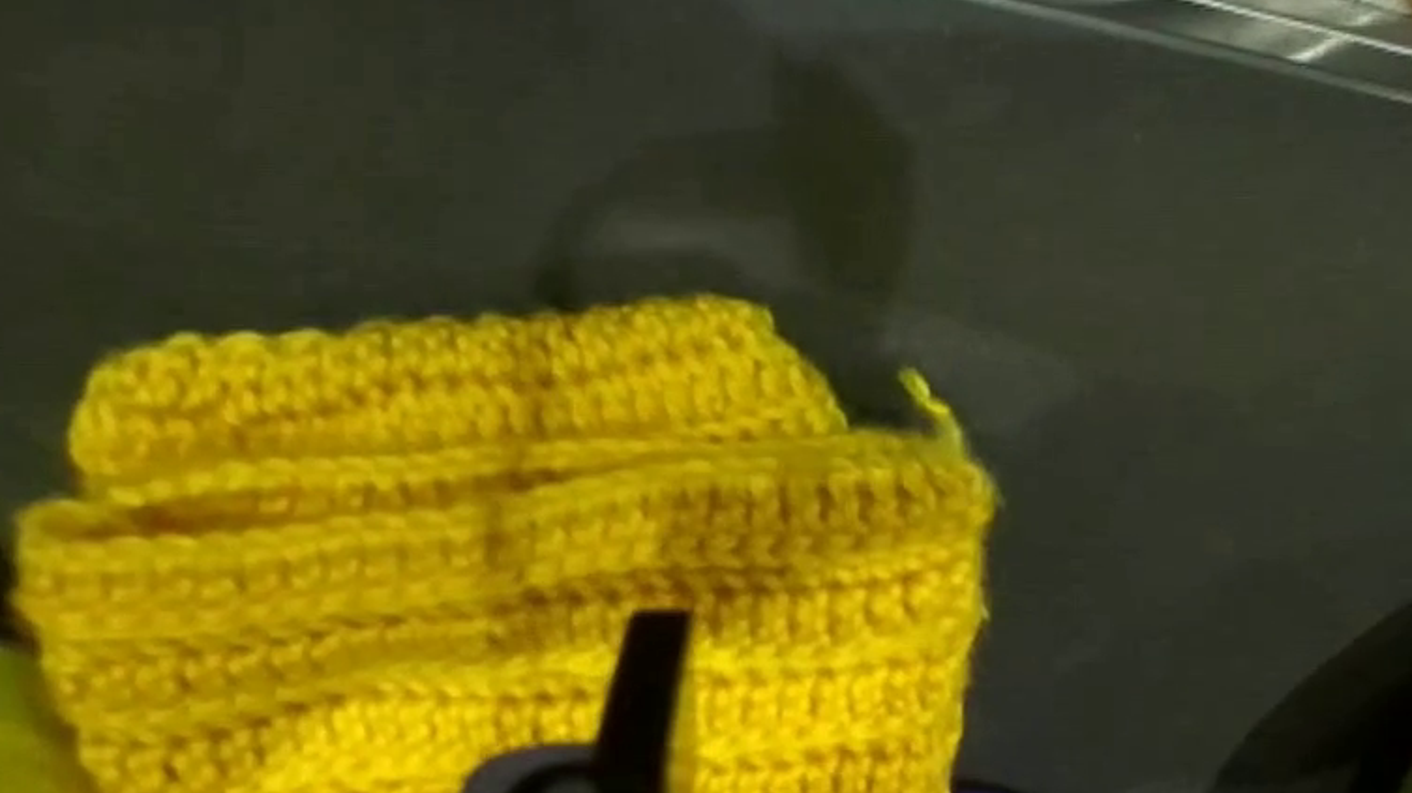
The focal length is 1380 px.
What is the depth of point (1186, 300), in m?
0.280
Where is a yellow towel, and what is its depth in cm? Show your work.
Position in the image: (392, 505)
Endpoints: (43, 660), (980, 553)
Size in pixels = sqrt((980 - 43)**2 + (660 - 553)**2) = 943 px
Real size ~ 16.6 cm
Distance from the camera = focal length * real size / size in pixels = 1380 * 16.6 / 943 = 24.3 cm
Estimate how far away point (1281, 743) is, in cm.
36.6
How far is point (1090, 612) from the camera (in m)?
0.327
